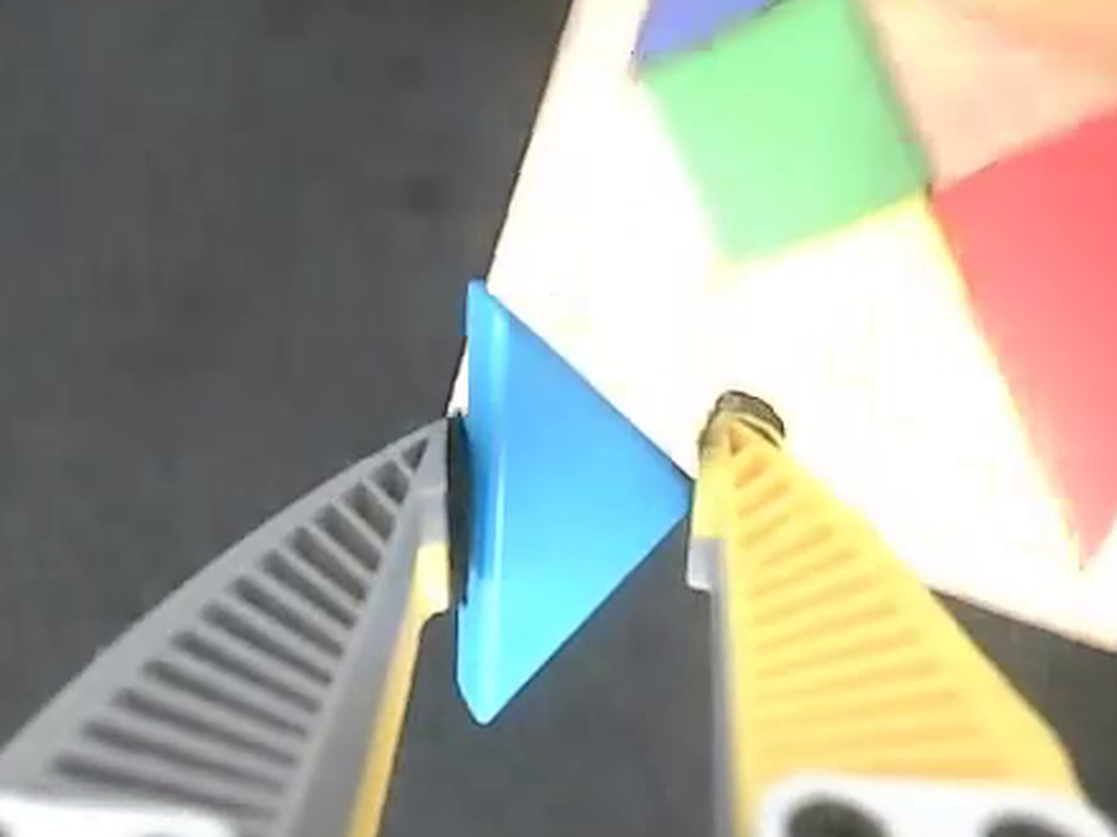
(1) Assess: is the green square at pixel x=784, y=118 narrow enough for a finger spread of 0.056 meters? (yes/no)
Solution: yes
(2) If the camera stays put, does the green square at pixel x=784, y=118 need to go right or left to end up horizontally centred?
Solution: left
